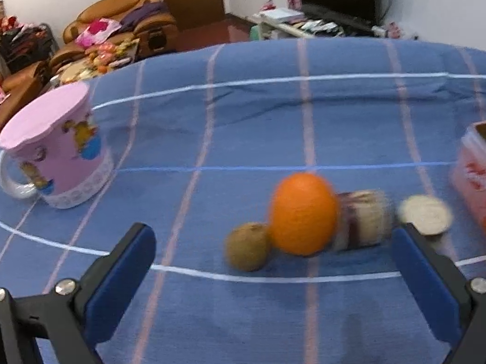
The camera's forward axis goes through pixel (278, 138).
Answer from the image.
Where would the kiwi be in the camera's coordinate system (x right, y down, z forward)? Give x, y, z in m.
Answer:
-0.013, 0.054, 0.145
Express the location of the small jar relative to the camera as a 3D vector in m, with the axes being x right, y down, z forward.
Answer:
0.048, 0.040, 0.144
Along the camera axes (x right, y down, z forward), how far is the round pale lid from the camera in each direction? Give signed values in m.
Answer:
0.087, 0.040, 0.140
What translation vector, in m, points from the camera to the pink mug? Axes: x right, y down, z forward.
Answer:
-0.167, 0.002, 0.175
